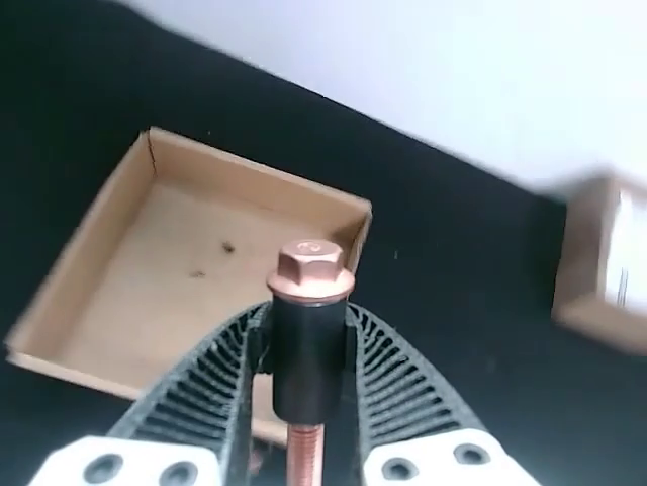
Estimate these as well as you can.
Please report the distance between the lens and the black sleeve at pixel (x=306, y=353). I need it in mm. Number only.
115
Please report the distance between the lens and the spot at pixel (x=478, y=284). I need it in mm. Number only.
346
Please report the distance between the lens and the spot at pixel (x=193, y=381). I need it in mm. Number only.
95
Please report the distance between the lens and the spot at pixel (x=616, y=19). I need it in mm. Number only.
276
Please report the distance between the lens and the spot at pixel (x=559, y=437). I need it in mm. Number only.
303
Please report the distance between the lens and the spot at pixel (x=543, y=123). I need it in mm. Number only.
350
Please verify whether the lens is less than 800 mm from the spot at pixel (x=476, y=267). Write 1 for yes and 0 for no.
1
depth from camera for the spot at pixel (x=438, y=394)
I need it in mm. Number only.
90
